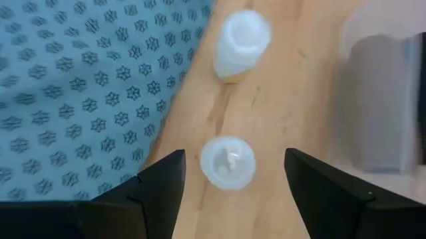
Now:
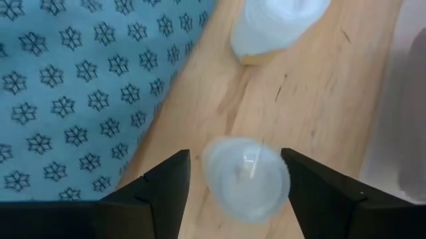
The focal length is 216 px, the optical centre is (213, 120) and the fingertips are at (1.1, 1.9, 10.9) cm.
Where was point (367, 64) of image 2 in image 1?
[320, 73]
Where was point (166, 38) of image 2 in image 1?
[165, 71]
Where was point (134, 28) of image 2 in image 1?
[142, 67]
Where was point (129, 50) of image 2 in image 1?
[139, 82]
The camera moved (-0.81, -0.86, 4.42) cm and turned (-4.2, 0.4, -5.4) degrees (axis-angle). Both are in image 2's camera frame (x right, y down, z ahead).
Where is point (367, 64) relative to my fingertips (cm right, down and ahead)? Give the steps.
Match in image 1: (320, 73)
Lens distortion: small
Without the rotation = (320, 73) rotated by (4.2, -0.4, 5.4) degrees = (325, 67)
Shift in x = 325 - 367 = -42 px
Pixels from centre = 325 - 213 = 112 px
Depth = (focal length × move right - pixels from centre × move ahead) / shift = (216 × (-0.81) - 112 × 4.42) / (-42) = (-174.96 - 495.04) / (-42) = -670 / (-42) = 16.0 cm
Right of the camera = (x - centre x) × depth / focal length = (367 - 213) × 16.0 / 216 = 11.4 cm
Down from the camera = (y - centre y) × depth / focal length = (64 - 120) × 16.0 / 216 = -4.1 cm
From the fingertips = (right, down, depth) - fingertips = (11.4, -4.1, 16.0) - (1.1, 1.9, 10.9) = (10.3, -6.0, 5.1) cm
Between the fingers? no
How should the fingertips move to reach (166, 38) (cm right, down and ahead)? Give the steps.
Match in image 1: (165, 71)
Lens distortion: small
Without the rotation = (165, 71) rotated by (4.2, -0.4, 5.4) degrees = (168, 49)
Shift in y = 49 - 38 = 11 px
Pixels from centre = 49 - 120 = -71 px
Depth = (focal length × move down - pixels from centre × move ahead) / shift = (216 × (-0.86) - (-71) × 4.42) / 11 = (-185.76 - (-313.82)) / 11 = 128.06 / 11 = 11.6 cm
Right of the camera = (x - centre x) × depth / focal length = (166 - 213) × 11.6 / 216 = -2.5 cm
Down from the camera = (y - centre y) × depth / focal length = (38 - 120) × 11.6 / 216 = -4.4 cm
From the fingertips = (right, down, depth) - fingertips = (-2.5, -4.4, 11.6) - (1.1, 1.9, 10.9) = (-3.6, -6.3, 0.7) cm
Between the fingers? no
